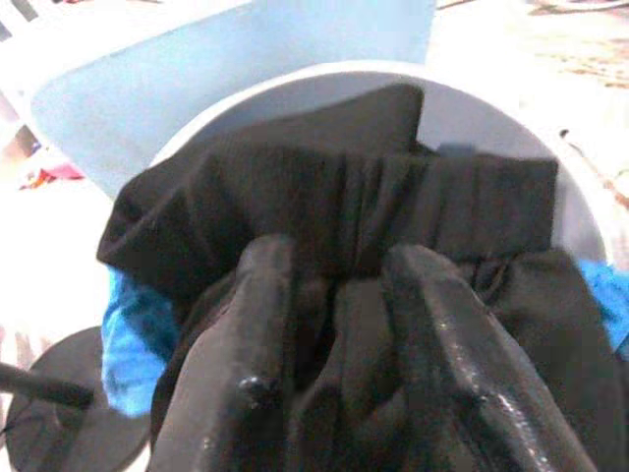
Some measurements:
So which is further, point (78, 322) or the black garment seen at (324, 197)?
Point (78, 322)
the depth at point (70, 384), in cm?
74.3 centimetres
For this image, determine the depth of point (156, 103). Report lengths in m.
0.330 metres
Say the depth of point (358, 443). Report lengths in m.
0.102 metres
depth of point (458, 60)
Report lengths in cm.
116.3 centimetres
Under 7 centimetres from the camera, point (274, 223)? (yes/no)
No
